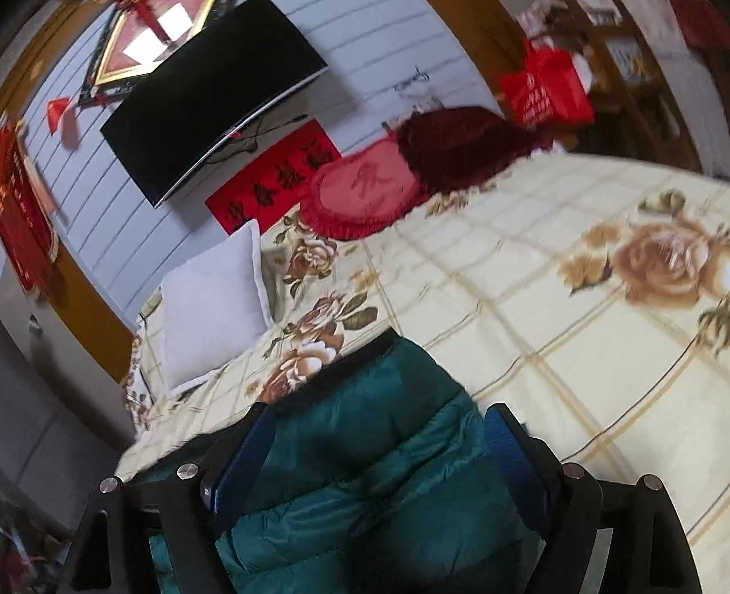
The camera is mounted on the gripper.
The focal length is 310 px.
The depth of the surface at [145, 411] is 79.5 cm.
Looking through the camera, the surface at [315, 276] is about 88.0 cm away.
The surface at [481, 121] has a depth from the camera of 90.9 cm.
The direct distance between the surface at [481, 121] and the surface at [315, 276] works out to 79.1 cm.
